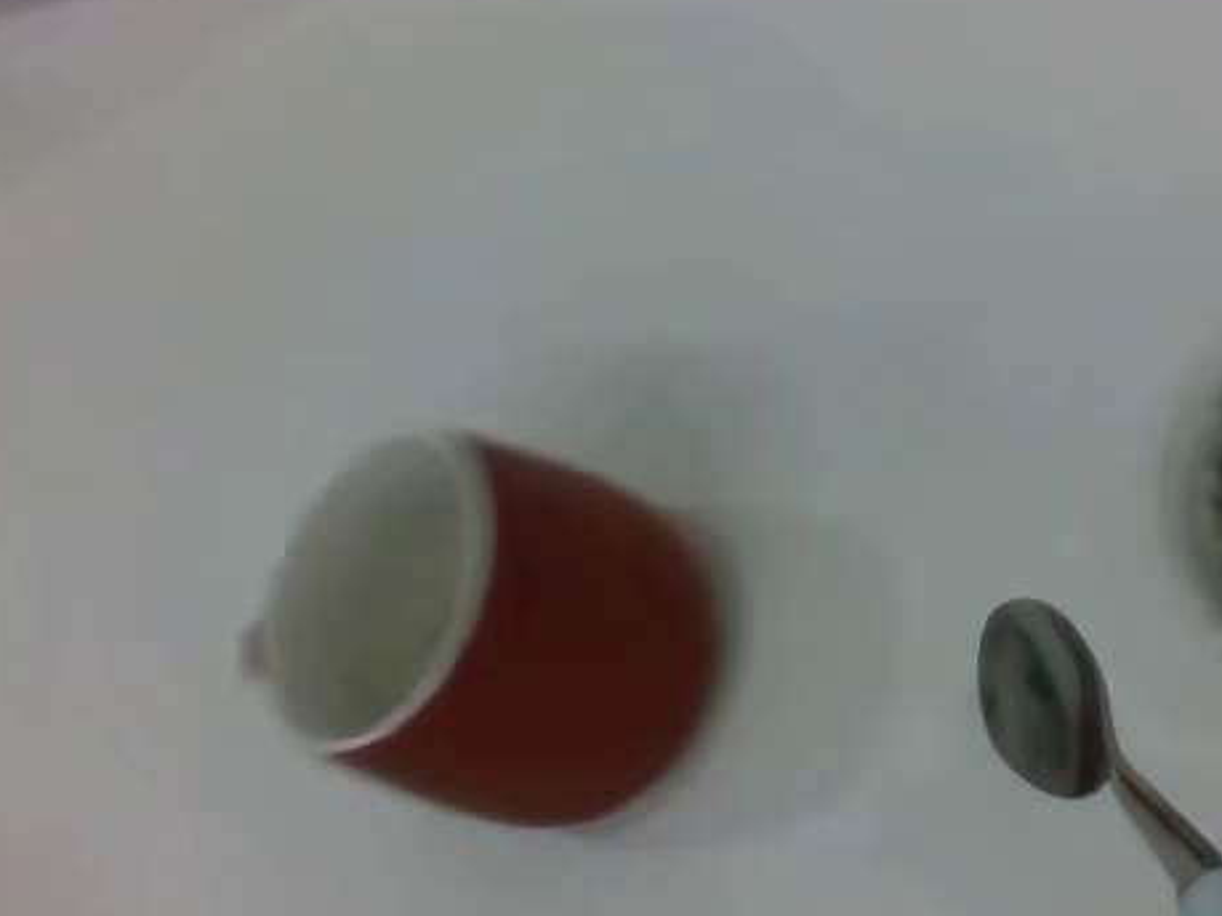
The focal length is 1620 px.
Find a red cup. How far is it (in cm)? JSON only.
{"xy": [488, 632], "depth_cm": 35.2}
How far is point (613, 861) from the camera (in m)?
0.42
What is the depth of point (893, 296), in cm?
41.8
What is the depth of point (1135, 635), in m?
0.35
